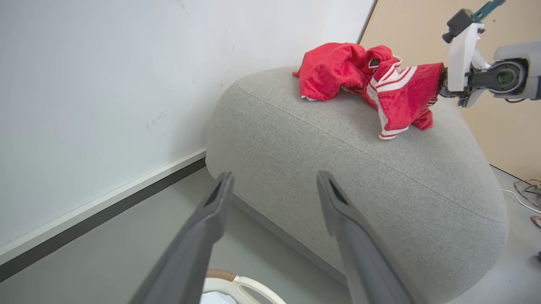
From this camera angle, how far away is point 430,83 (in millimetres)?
301

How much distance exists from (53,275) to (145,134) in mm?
310

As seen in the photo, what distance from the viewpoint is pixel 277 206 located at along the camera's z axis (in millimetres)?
402

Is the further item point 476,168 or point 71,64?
point 476,168

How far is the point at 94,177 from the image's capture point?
0.390m

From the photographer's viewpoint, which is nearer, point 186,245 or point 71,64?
point 186,245

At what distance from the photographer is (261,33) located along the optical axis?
1.900 ft

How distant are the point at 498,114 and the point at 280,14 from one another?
52.19 inches

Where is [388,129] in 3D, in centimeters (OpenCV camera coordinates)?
(17.7, -4.7, 30.8)

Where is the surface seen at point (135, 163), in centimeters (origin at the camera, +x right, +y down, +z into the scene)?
(-30.4, 0.5, 45.6)

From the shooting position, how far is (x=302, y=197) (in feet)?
1.185

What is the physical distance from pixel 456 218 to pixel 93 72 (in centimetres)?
57.2

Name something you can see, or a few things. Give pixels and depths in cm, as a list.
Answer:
- seat (359, 177): 31.1 cm

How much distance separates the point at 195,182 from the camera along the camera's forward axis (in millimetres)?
611

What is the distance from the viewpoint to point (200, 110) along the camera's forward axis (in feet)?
1.781

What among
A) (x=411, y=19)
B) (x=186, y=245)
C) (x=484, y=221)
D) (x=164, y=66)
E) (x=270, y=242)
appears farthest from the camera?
(x=411, y=19)

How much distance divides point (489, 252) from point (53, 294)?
0.690 meters

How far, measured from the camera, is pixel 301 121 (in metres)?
0.350
